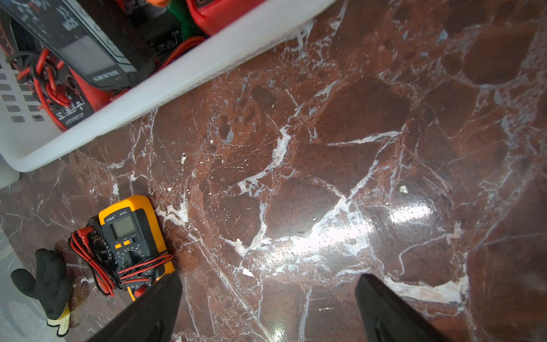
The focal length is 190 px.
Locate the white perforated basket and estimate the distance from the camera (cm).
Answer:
(189, 68), 9.6 cm

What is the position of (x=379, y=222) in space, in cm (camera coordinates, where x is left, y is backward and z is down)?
(-10.5, -18.1, 4.5)

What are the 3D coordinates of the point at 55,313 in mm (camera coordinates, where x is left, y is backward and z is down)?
(492, -446, 308)

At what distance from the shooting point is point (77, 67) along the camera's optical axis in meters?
0.140

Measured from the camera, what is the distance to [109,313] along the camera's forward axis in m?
0.417

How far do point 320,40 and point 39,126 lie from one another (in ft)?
1.003

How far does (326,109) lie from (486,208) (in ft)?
0.472

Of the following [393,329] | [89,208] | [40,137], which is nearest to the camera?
[393,329]

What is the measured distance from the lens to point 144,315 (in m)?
0.069

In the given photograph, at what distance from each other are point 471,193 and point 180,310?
1.331ft

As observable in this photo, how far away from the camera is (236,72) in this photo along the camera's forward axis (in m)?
0.198

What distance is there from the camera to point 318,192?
0.195 m

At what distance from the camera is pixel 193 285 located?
296 millimetres

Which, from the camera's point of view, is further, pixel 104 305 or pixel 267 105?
pixel 104 305

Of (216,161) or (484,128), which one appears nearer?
(484,128)

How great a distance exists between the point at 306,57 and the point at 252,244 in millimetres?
199

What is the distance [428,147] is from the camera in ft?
0.508

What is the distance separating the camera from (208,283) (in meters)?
0.283

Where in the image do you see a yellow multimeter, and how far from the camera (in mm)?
(133, 239), 266 mm
